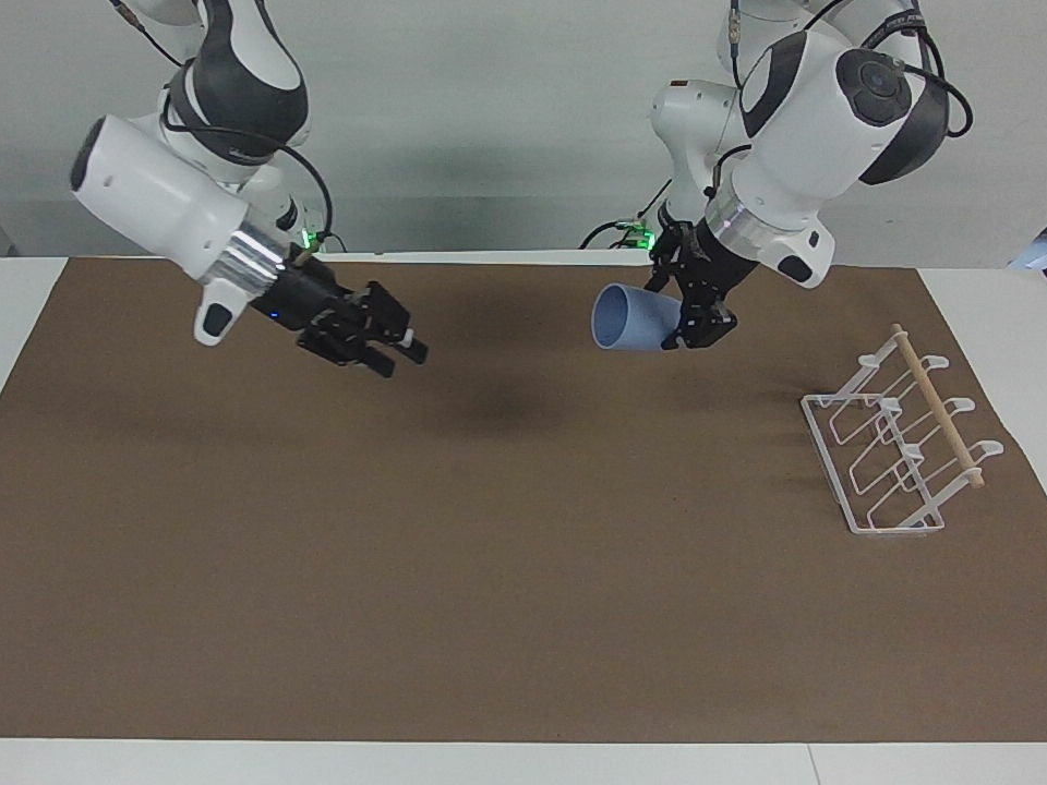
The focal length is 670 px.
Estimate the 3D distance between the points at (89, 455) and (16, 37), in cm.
110.9
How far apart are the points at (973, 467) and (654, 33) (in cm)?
118.5
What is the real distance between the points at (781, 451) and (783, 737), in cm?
40.1
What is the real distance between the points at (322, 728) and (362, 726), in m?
0.05
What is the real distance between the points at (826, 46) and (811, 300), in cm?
70.6
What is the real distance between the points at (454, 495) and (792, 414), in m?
0.55
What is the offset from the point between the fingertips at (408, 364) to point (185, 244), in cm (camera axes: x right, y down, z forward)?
-17.6, -9.6, -16.0
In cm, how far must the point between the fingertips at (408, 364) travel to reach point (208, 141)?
29.0
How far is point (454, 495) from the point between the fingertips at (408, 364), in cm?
29.4
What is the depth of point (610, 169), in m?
1.84
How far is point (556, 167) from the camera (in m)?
1.83
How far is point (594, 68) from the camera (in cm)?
160.4
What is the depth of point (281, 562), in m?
0.90
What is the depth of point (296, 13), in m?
1.47
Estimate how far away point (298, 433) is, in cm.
102.1
